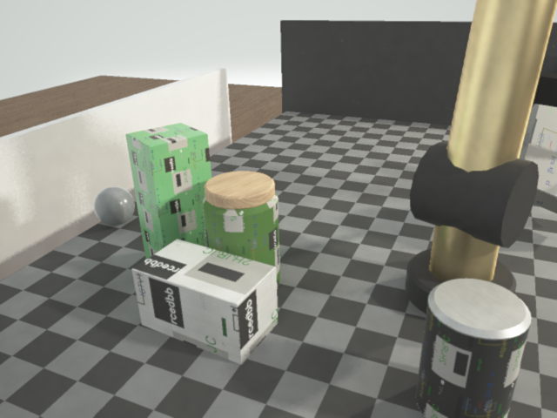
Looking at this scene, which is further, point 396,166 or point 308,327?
point 396,166

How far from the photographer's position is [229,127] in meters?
1.480

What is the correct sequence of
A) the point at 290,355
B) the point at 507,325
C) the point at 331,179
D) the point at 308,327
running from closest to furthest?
1. the point at 507,325
2. the point at 290,355
3. the point at 308,327
4. the point at 331,179

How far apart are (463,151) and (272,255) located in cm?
22.9

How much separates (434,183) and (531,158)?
0.278 m

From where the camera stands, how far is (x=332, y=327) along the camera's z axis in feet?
1.699

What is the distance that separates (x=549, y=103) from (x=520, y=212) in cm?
21.5

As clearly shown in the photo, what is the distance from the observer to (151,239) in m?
0.602

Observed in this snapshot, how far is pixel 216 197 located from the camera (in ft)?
1.671

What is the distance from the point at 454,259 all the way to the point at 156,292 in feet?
1.023

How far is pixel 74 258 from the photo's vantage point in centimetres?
66.3

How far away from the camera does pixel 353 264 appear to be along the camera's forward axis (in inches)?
24.86

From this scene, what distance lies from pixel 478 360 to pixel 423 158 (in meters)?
0.222

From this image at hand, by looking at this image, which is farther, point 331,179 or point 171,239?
point 331,179

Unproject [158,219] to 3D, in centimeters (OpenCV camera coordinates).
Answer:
(-13.9, 1.3, 56.4)

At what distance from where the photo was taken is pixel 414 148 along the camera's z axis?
1.048m

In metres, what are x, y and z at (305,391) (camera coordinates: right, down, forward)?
(0.025, 0.165, 0.439)

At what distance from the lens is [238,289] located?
18.12 inches

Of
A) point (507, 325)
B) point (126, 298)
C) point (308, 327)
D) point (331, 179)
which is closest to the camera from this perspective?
point (507, 325)

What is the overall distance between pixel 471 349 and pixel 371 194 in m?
0.499

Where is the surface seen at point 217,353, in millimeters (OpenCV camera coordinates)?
(-61, 143, 482)

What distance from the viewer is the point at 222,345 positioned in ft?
1.553
